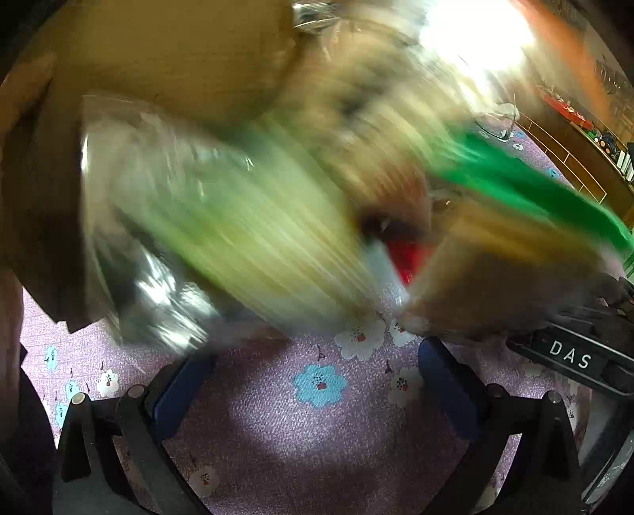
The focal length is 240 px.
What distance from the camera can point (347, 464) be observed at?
0.262ft

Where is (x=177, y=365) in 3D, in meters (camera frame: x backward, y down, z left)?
(-0.086, 0.042, 0.059)

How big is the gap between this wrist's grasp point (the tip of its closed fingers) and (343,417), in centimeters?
5.1

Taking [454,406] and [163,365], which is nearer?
[454,406]

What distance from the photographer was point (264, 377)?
0.103 meters

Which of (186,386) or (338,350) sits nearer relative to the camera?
(186,386)

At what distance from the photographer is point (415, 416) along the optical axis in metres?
0.091

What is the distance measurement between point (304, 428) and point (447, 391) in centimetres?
6.2

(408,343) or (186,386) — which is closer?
(186,386)

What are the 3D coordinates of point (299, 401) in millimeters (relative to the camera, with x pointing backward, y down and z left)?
(-97, 60, 7)

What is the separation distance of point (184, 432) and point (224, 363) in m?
0.044

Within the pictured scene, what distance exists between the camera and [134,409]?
0.055 m

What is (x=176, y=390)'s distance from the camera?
0.074 m

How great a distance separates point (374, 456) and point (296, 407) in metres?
0.043

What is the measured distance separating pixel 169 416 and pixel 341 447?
2.83 inches

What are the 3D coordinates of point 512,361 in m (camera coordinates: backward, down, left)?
(-0.104, 0.058, -0.120)

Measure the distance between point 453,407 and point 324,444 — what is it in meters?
0.057

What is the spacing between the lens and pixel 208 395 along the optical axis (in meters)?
0.097

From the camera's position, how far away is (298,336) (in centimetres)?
11.5

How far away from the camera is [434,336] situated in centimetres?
10.1

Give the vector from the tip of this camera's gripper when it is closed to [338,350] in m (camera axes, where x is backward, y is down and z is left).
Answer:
(0.020, 0.005, -0.011)

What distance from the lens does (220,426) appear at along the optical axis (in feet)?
0.291

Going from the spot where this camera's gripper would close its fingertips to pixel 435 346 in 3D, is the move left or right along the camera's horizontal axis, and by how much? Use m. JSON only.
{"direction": "right", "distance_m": 0.053}

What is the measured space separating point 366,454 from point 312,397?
0.123 ft
